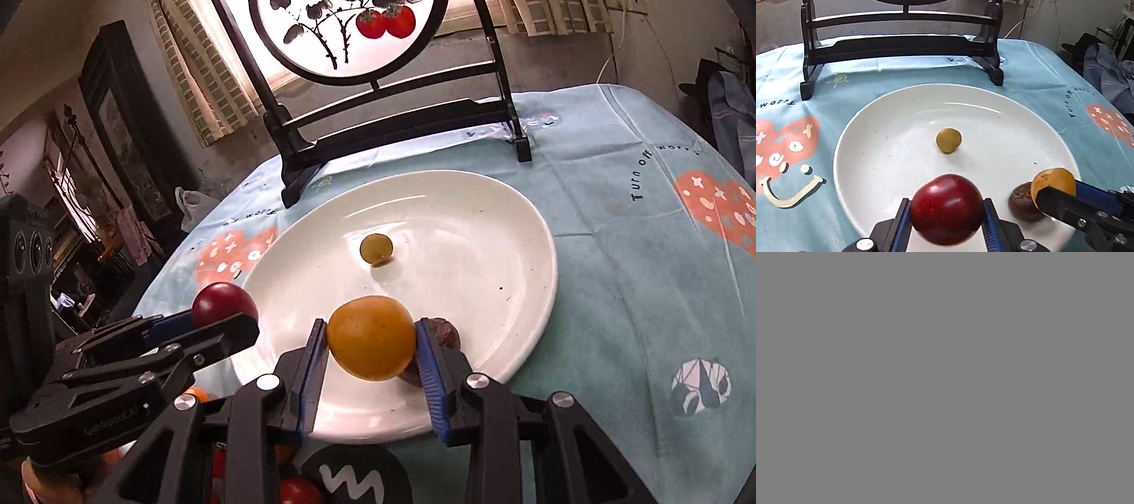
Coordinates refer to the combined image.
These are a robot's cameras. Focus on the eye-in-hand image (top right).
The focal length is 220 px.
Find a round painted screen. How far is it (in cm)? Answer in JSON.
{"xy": [906, 39], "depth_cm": 36.0}
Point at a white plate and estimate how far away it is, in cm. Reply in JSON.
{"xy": [881, 171], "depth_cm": 21.6}
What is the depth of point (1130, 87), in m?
0.757
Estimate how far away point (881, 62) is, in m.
0.395
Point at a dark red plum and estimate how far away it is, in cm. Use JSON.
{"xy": [946, 208], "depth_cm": 9.8}
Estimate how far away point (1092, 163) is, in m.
0.262
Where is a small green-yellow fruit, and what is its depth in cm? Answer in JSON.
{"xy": [948, 140], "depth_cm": 23.7}
